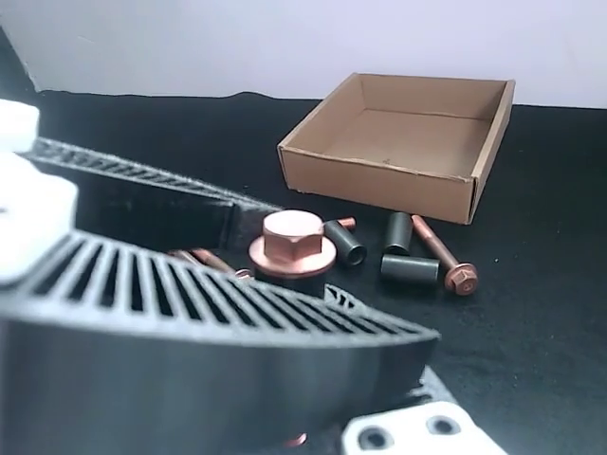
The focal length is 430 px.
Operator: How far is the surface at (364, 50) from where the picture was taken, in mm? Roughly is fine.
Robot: ~458 mm
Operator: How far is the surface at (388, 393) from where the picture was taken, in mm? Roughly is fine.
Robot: ~76 mm
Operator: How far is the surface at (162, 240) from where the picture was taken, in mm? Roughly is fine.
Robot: ~116 mm
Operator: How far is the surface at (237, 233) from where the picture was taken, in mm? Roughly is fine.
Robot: ~125 mm
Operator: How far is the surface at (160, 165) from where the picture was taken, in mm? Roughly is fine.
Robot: ~460 mm
